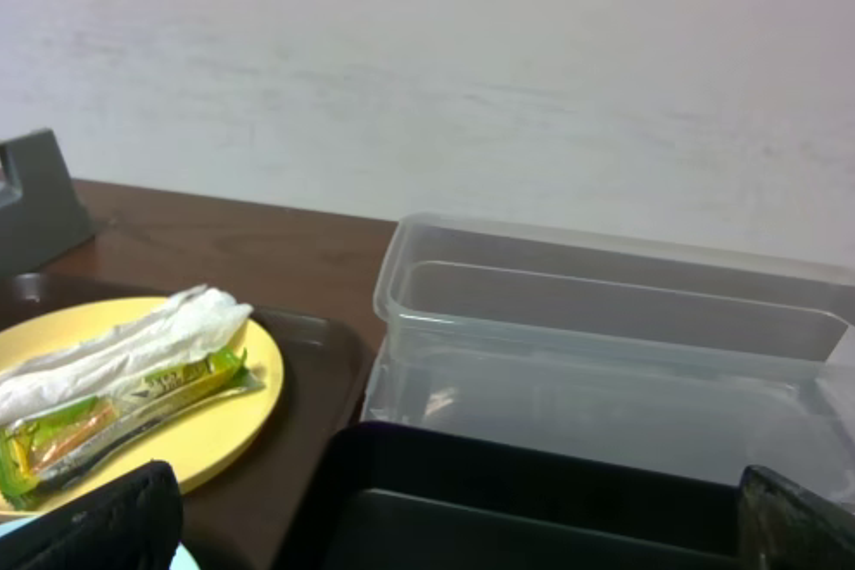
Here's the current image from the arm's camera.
- Where's the yellow plate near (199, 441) relative to the claw, left or right? Reply in plain English.
- For the yellow plate, it's left.
- Can you tell how far the yellow plate is from the camera? Reply in plain English.
- Approximately 0.310 m.
